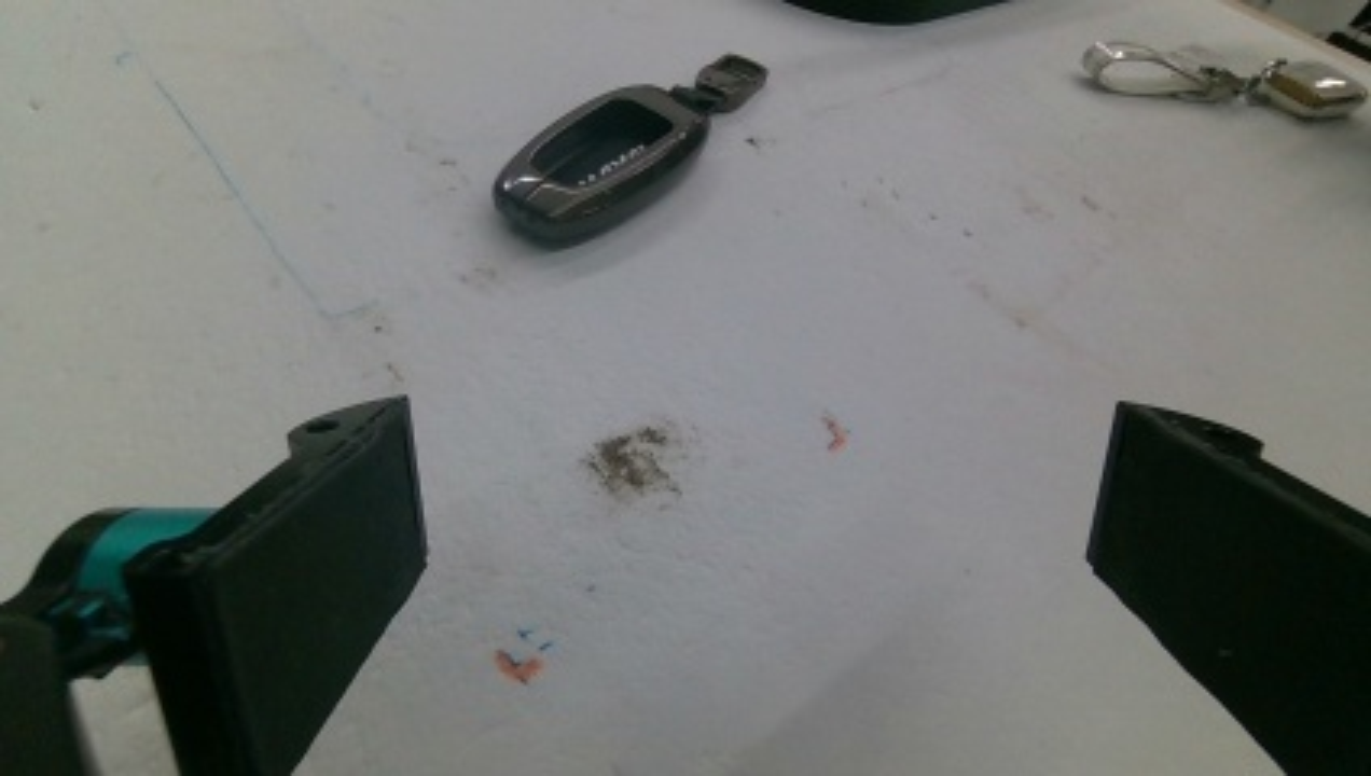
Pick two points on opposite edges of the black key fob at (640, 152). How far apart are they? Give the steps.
Physical size ≈ 4.0 cm
Edge pixels: (602, 95), (665, 189)
Apparent size = √((665 - 602)² + (189 - 95)²) = 113 px
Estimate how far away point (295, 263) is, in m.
0.19
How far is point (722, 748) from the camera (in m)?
0.14
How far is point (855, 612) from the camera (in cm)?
15.8
